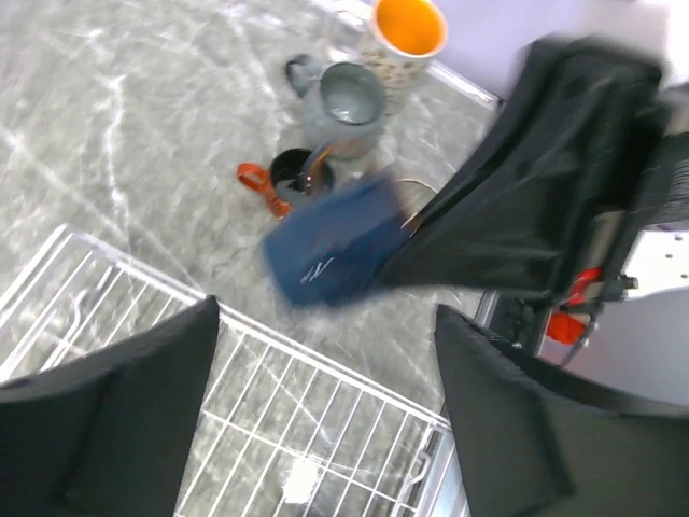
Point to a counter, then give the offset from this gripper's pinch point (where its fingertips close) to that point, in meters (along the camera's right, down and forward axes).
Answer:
(226, 108), offset (-0.135, -0.203, 0.360)

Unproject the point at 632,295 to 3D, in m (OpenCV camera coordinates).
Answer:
(0.278, 0.033, 0.401)

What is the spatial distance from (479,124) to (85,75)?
505 millimetres

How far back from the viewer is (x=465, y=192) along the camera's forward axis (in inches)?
7.32

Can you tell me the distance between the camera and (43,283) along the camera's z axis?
1.368 ft

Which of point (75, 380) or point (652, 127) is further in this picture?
point (652, 127)

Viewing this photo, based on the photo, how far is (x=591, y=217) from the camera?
166 millimetres

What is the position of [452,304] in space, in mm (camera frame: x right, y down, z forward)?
(137, 54, 525)

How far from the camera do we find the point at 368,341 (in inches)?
19.18

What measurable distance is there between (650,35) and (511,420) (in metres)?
0.617

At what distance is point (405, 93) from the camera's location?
52.0cm

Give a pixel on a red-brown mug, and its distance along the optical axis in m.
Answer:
(289, 171), 0.483 m

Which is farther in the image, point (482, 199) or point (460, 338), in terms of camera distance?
point (482, 199)

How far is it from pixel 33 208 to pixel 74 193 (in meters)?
0.041

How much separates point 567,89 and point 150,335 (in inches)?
6.29

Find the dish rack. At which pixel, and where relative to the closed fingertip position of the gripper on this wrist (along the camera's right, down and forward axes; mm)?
[269,373], offset (-73, 102, 303)

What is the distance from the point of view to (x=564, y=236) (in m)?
0.175

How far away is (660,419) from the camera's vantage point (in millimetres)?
43

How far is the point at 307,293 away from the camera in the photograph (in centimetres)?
20.3
